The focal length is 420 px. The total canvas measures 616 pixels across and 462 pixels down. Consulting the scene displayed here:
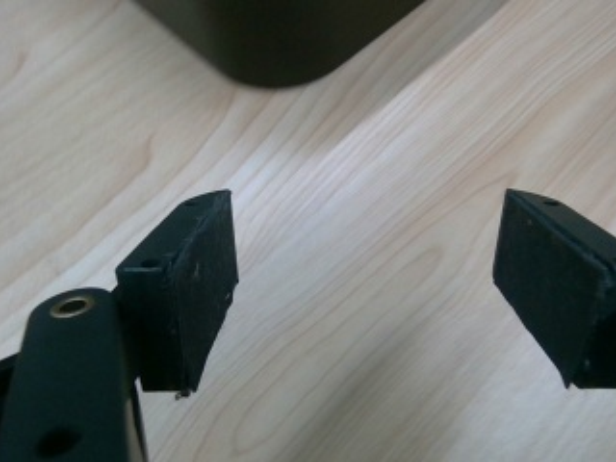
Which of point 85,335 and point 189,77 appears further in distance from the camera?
point 189,77

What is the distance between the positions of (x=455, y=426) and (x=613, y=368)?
82mm

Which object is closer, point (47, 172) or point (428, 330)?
point (428, 330)

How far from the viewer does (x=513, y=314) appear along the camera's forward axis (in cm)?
15.4

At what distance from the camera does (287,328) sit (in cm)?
16.1

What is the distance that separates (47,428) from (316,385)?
0.110 meters

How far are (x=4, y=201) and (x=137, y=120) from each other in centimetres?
6.7

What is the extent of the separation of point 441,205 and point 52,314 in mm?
146

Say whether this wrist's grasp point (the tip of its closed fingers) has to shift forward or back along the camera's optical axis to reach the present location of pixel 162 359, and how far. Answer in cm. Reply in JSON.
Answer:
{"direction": "back", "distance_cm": 3.0}

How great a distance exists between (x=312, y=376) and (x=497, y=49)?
0.597 feet

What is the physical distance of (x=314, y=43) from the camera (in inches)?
7.29

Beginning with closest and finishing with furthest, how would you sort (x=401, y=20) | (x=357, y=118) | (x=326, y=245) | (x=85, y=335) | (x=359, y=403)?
(x=85, y=335) < (x=359, y=403) < (x=326, y=245) < (x=357, y=118) < (x=401, y=20)

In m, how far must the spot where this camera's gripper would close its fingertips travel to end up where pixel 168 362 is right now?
0.056

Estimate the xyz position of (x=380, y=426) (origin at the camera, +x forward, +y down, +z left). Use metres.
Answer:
(0.144, 0.068, -0.025)

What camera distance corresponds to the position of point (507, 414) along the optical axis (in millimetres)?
140

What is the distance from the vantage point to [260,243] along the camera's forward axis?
6.92 inches

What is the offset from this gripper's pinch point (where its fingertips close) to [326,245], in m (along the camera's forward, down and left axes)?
(0.066, 0.011, 0.005)

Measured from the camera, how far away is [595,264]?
69mm

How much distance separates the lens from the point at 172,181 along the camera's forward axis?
192 mm

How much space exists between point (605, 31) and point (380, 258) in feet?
0.566

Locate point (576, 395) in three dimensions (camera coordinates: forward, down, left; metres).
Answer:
(0.140, 0.058, -0.095)

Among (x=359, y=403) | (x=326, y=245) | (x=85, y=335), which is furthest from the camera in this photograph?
(x=326, y=245)

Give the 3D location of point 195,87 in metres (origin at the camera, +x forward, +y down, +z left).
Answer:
(0.213, -0.072, 0.056)

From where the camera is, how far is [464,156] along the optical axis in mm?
183

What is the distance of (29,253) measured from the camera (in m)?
0.184

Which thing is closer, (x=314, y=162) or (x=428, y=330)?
(x=428, y=330)

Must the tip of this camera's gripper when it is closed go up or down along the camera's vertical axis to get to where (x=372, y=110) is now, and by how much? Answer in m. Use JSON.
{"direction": "up", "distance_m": 0.053}
